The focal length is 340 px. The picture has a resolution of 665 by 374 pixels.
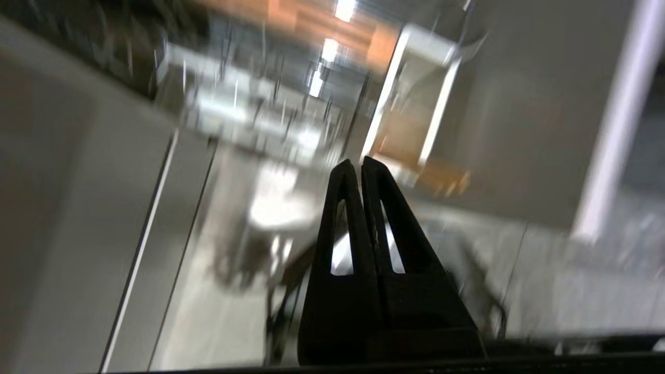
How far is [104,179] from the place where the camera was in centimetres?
31.1

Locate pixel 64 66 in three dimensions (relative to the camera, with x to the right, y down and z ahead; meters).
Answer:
(-0.174, -0.081, 0.221)

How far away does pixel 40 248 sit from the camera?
0.25m

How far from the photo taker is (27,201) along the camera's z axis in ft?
0.73

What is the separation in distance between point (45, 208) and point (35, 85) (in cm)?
9.2

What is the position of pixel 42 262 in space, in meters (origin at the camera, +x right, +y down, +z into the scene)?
(-0.222, 0.056, 0.260)

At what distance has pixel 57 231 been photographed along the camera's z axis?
267 mm

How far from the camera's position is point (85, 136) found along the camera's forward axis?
26.4 centimetres

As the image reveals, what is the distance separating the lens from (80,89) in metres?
0.24

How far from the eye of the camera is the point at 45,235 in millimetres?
253

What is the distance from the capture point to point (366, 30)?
0.38 metres

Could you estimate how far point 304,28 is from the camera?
0.38 metres

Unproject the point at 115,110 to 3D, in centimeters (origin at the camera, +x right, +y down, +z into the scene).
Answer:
(-18.7, -7.0, 29.4)

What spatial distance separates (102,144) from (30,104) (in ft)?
0.31
